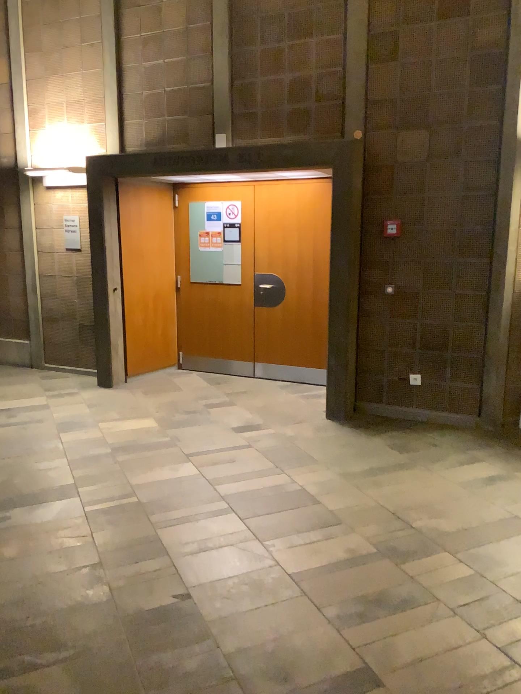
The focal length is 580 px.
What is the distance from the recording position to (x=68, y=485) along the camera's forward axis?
11.4 ft

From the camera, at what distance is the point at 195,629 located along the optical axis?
2.23 meters

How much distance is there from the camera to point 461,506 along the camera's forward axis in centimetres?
326

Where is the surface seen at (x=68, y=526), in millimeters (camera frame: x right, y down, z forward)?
(-1000, 975, 3006)

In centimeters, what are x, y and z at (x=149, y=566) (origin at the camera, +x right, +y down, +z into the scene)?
(-51, 105, 265)

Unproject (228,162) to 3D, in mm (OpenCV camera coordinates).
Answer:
(-264, -1484, 4832)

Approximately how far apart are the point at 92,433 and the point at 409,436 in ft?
7.97

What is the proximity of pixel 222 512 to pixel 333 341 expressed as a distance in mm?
2063

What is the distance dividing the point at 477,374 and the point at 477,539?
78.1 inches

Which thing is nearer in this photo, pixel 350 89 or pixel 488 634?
pixel 488 634

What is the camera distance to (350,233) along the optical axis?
4.73 metres

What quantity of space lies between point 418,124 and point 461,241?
97 cm

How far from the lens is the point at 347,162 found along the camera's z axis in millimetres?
4668

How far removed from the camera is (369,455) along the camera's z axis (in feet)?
13.2

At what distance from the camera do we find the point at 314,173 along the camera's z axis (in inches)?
185

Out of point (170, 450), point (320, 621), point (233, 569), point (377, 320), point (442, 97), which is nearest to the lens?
point (320, 621)

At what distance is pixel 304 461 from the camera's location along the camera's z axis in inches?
154

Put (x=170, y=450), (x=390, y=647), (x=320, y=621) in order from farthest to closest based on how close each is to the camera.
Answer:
1. (x=170, y=450)
2. (x=320, y=621)
3. (x=390, y=647)

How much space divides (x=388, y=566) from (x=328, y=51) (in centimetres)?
396

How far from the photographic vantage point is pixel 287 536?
2.93 m

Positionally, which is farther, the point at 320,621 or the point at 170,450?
the point at 170,450

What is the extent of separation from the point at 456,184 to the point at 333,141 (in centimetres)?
104

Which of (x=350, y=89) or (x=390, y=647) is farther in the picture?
(x=350, y=89)
